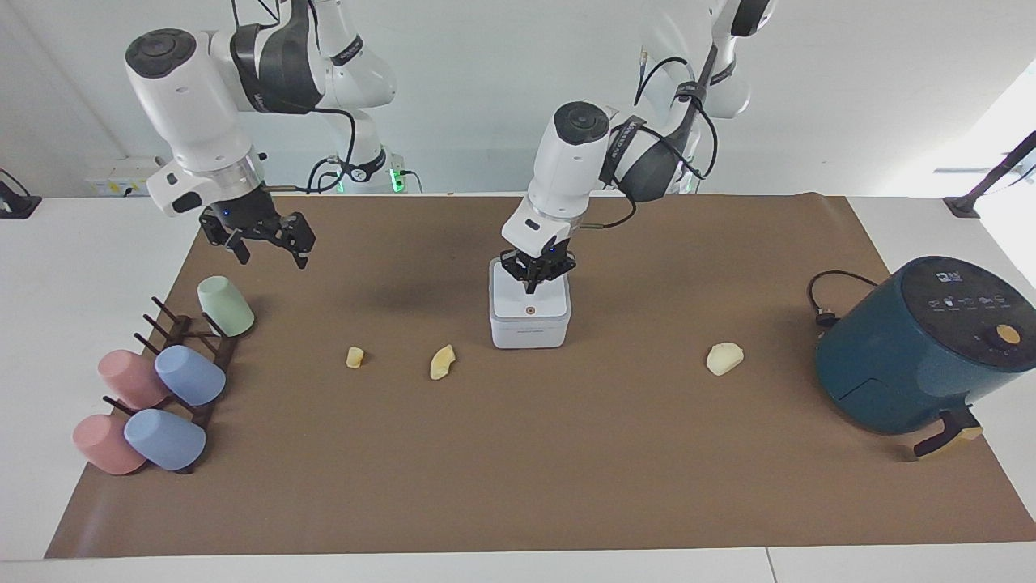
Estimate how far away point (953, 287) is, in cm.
78.0
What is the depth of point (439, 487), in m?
0.837
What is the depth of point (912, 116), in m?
1.851
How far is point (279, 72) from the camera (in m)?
0.583
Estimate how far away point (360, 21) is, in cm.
149.0
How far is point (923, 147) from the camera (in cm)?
197.6
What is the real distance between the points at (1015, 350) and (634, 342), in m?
0.563
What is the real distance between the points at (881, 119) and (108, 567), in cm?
250.0
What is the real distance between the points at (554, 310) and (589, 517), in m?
0.351
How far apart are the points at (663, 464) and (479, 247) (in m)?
0.600
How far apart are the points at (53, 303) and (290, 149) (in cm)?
100.4
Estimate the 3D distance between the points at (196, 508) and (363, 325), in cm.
40.8
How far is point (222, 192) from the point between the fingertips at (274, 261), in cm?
19.0
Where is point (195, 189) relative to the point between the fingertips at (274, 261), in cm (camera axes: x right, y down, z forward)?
0.1, -7.5, -19.4
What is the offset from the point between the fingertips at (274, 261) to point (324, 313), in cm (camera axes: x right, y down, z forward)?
-1.7, 9.3, 24.8
